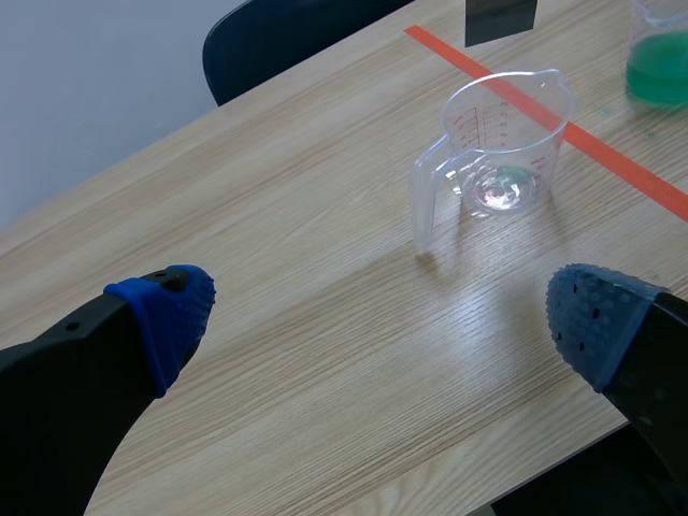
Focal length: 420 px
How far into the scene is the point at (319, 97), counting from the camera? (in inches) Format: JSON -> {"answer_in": 21.8}
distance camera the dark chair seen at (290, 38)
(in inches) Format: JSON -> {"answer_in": 25.2}
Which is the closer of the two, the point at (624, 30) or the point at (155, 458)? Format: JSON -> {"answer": "point at (155, 458)"}
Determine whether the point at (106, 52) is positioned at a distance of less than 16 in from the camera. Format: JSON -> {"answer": false}
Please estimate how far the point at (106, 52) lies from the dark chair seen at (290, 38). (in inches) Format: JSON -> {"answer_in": 14.9}
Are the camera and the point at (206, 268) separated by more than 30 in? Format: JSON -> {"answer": false}
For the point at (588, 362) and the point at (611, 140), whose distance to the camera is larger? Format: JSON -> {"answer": "point at (611, 140)"}
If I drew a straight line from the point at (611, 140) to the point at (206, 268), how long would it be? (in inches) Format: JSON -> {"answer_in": 15.8}
